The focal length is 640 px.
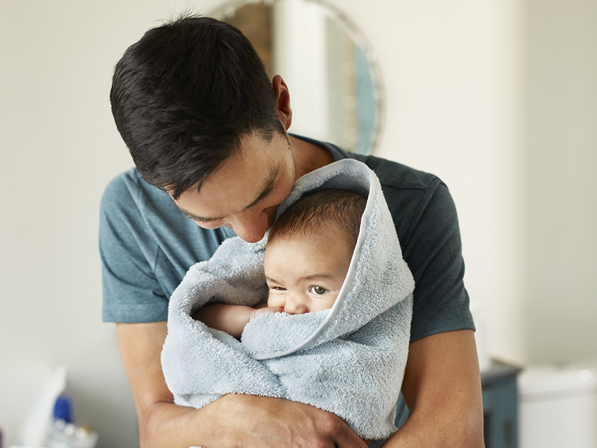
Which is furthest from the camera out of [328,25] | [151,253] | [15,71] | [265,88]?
[328,25]

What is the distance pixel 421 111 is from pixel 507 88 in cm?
33

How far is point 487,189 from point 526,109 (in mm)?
314

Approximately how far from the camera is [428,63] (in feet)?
7.09

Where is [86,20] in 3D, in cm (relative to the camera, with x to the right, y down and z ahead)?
(-58, -56, 181)

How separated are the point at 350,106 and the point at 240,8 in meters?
0.46

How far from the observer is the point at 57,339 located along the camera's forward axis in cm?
186

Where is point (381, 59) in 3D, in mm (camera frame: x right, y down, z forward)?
(275, -545, 2131)

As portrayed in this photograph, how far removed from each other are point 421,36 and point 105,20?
1.00m

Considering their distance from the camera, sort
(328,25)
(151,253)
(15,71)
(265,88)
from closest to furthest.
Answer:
(265,88) < (151,253) < (15,71) < (328,25)

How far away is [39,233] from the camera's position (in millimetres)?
1815

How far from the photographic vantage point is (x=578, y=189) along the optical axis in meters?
2.33

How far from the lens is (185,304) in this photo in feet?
2.71

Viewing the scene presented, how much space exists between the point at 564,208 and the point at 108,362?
1653mm

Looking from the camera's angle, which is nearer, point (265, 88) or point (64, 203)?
point (265, 88)

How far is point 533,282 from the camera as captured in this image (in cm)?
232

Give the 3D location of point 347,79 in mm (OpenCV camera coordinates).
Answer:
(160, -472, 2102)

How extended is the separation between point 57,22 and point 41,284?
0.71 metres

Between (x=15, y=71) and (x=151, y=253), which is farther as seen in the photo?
(x=15, y=71)

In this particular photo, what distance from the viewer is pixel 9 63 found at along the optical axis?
1.75 m

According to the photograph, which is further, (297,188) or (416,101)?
(416,101)

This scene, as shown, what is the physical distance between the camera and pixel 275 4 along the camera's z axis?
2.00 meters

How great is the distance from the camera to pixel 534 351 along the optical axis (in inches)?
93.1
